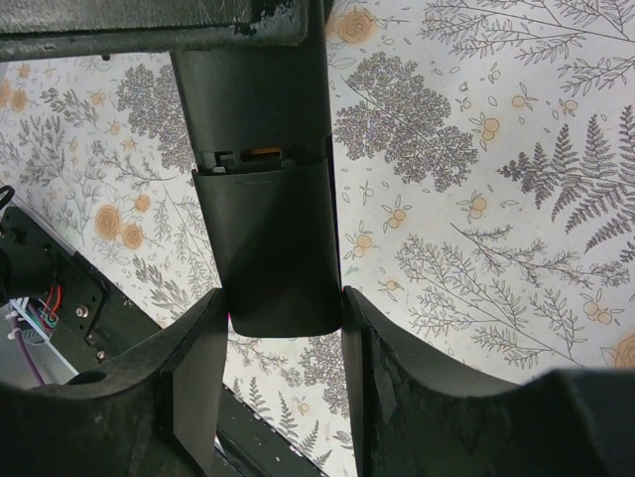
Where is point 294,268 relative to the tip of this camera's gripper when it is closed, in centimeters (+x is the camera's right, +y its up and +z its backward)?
(0.4, 1.1, 1.5)

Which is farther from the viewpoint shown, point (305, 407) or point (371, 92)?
point (305, 407)

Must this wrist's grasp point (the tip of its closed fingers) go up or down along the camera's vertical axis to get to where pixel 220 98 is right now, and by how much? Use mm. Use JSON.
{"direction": "up", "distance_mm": 56}

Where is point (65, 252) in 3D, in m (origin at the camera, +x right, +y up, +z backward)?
(-0.305, -0.017, -0.496)

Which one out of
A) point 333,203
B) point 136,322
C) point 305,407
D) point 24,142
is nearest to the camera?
point 333,203

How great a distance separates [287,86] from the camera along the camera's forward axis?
0.11 meters

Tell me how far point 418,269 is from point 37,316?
0.47 meters

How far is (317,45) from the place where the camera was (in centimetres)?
10.6

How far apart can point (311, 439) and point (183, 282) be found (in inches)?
7.81

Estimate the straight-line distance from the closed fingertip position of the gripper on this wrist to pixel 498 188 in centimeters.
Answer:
24.5

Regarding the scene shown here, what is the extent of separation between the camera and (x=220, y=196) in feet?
0.40

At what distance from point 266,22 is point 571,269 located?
1.005 ft

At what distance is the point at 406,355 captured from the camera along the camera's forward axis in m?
0.09

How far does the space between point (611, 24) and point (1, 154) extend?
664mm

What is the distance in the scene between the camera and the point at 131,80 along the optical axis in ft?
1.50

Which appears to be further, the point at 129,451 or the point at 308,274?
the point at 308,274

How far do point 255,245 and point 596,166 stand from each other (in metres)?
0.29

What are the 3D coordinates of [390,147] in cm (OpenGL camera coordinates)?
(6.0, 7.5, -36.2)

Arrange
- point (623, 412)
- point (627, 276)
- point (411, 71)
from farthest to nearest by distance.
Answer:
point (411, 71), point (627, 276), point (623, 412)

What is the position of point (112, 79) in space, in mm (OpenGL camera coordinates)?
(-231, 180, -467)

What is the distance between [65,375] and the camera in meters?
0.50

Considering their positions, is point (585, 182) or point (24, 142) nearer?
point (585, 182)

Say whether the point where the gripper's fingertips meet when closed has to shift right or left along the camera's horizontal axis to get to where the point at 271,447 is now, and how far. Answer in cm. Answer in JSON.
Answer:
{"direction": "left", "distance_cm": 3.3}

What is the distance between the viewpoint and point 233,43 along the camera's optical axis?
0.09 m

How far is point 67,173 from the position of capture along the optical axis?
0.49m

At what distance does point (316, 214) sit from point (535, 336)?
0.887 feet

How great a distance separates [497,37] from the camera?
1.095 feet
